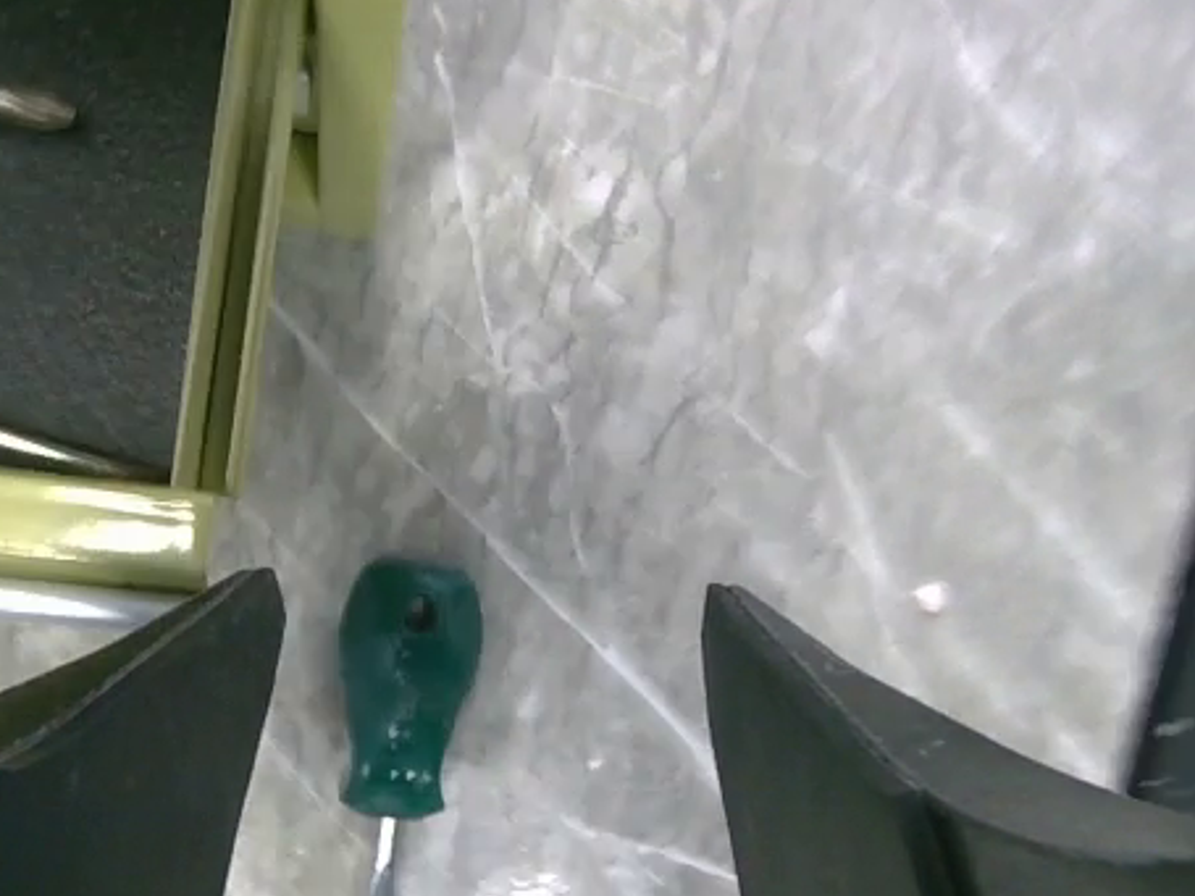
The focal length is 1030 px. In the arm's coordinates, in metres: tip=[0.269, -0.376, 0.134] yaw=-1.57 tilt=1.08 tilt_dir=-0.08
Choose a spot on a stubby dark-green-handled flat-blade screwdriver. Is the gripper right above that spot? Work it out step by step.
Stubby dark-green-handled flat-blade screwdriver: pixel (413, 613)
Where the gripper would land: (443, 632)
Offset right in the image ≈ -0.007 m
Offset up in the image ≈ 0.005 m
Image right, in the arm's axes = (cos(yaw), sin(yaw)) = (cos(-1.57), sin(-1.57)) = (0.001, -1.000)
Image up, in the arm's axes = (-sin(yaw), cos(yaw)) = (1.000, 0.001)
Move = offset right · image right + offset up · image up = -0.007 · (0.001, -1.000) + 0.005 · (1.000, 0.001) = (0.005, 0.007) m
Goal = tip + move = (0.269, -0.376) + (0.005, 0.007) = (0.274, -0.369) m
Length of the move = √(0.005² + 0.007²) = 0.009 m
Lined up (within 0.02 m)? 0.009 < 0.02, so yes
